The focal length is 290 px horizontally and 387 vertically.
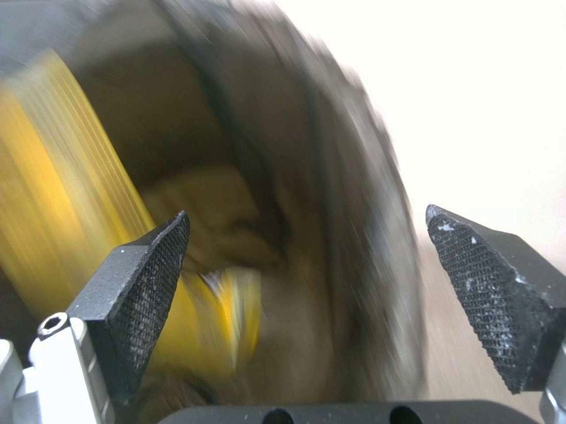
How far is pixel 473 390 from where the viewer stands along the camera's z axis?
0.420m

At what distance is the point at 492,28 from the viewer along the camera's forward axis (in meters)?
0.480

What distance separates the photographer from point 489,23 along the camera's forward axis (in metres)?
0.479

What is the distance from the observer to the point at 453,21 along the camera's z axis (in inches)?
19.98

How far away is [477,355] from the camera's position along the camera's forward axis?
1.499 feet
